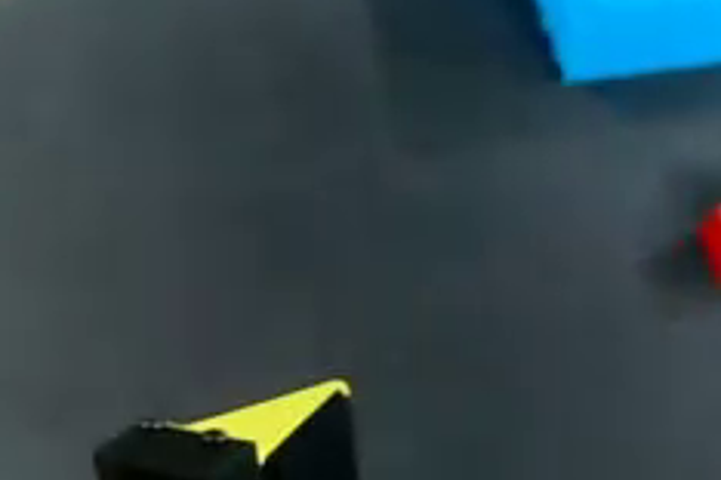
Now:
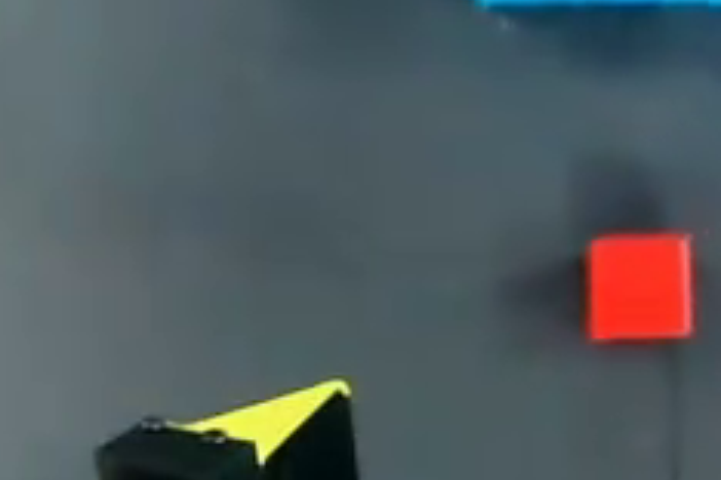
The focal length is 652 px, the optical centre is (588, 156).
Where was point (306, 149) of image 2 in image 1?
[463, 204]
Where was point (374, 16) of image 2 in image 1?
[479, 101]
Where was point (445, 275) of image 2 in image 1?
[607, 269]
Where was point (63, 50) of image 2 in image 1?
[154, 160]
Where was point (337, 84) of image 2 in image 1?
[470, 153]
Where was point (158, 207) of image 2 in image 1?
[330, 278]
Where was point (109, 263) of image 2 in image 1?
[285, 340]
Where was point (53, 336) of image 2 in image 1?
hidden
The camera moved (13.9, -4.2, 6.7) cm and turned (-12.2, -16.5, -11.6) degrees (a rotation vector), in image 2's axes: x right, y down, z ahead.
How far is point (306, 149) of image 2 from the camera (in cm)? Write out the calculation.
Match in image 1: (463, 204)
Lens distortion: too large to triangulate
Depth by eye ≈ 23.1 cm
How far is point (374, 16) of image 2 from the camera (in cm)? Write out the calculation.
Match in image 1: (479, 101)
Lens distortion: too large to triangulate
Depth by eye ≈ 25.0 cm
